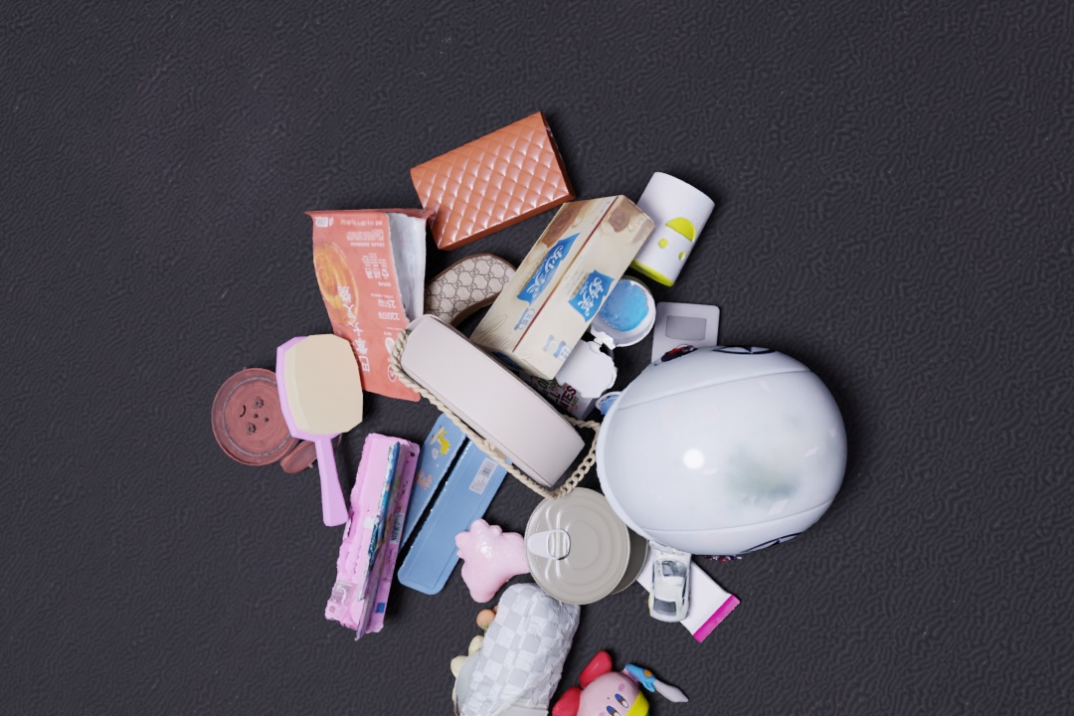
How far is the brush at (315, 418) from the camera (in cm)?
108.2
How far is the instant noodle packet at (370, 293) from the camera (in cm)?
107.5
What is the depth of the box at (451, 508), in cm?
110.6
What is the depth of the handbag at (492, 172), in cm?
109.4
